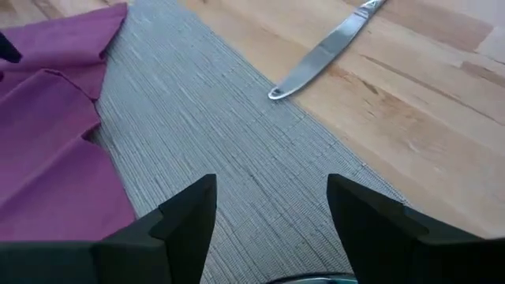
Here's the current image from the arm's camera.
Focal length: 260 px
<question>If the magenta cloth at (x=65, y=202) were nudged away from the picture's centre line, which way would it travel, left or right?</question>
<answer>left</answer>
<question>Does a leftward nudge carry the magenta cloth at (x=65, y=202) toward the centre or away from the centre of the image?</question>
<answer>away from the centre</answer>
